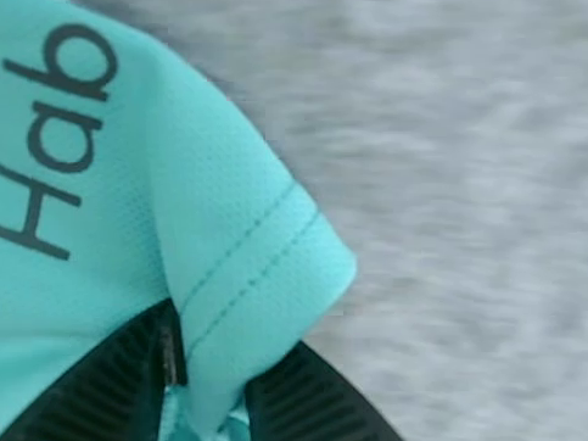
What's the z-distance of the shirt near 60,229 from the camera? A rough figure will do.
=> About 0.11 m.
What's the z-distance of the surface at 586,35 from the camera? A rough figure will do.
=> About 0.11 m.
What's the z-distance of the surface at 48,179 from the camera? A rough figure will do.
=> About 0.11 m.
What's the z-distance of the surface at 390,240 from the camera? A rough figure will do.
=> About 0.12 m.
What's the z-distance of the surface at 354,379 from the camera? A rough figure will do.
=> About 0.13 m.
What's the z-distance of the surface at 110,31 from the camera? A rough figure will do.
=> About 0.10 m.
